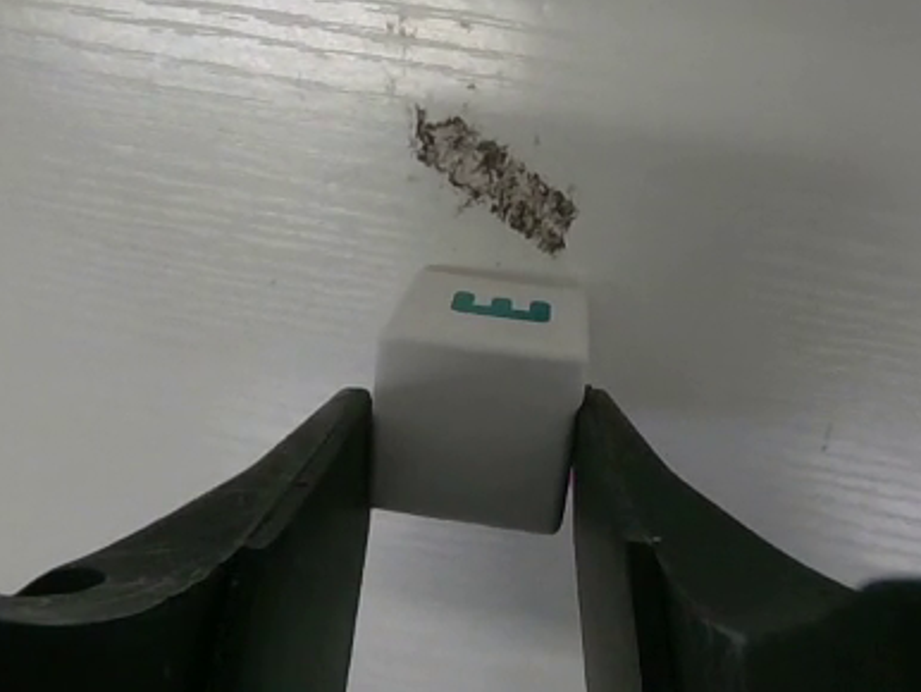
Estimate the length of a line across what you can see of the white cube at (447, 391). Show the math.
Actual size ≈ 2.9 cm
Opposite edges: (374, 381), (575, 410)
Size in pixels = √((575 - 374)² + (410 - 381)²) = 203 px
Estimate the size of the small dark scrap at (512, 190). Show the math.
Actual size ≈ 3.0 cm
Opposite edges: (415, 126), (568, 228)
Size in pixels = √((568 - 415)² + (228 - 126)²) = 184 px
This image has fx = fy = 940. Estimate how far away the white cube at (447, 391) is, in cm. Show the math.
Distance from the camera = focal length · actual size / size in pixels = 940 · 2.9 / 203 = 13.4 cm
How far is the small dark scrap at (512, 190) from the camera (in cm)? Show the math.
Distance from the camera = focal length · actual size / size in pixels = 940 · 3.0 / 184 = 15.3 cm
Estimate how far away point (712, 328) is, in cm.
15.9
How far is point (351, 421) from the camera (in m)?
0.13
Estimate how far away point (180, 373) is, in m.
0.17
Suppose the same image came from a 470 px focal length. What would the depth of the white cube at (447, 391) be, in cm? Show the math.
Distance from the camera = focal length · actual size / size in pixels = 470 · 2.9 / 203 = 6.7 cm
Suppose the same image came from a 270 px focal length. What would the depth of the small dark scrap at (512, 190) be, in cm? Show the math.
Distance from the camera = focal length · actual size / size in pixels = 270 · 3.0 / 184 = 4.4 cm
